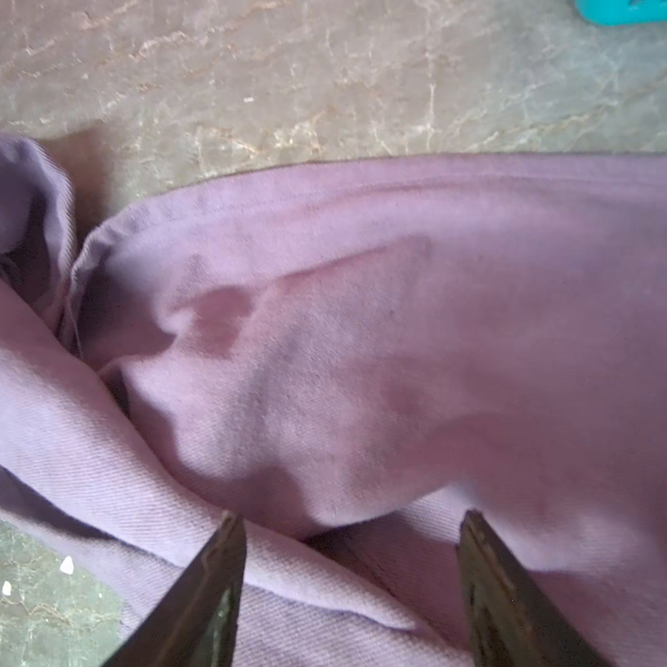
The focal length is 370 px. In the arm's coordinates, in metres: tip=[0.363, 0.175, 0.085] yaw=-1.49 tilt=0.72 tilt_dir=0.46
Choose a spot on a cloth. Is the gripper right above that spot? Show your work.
Cloth: at (581, 346)
Going straight down, the gripper lands at: (389, 499)
Offset right in the image ~ 0.074 m
Offset up in the image ~ 0.055 m
Image right, in the arm's axes = (cos(yaw), sin(yaw)) = (cos(-1.49), sin(-1.49)) = (0.081, -0.997)
Image up, in the arm's axes = (-sin(yaw), cos(yaw)) = (0.997, 0.081)
Move = offset right * image right + offset up * image up = 0.074 * (0.081, -0.997) + 0.055 * (0.997, 0.081) = (0.061, -0.069) m
Goal = tip + move = (0.363, 0.175) + (0.061, -0.069) = (0.424, 0.106) m
Length of the move = sqrt(0.061**2 + (-0.069)**2) = 0.092 m
Lined up (within 0.02 m)? 0.092 >= 0.02, so no
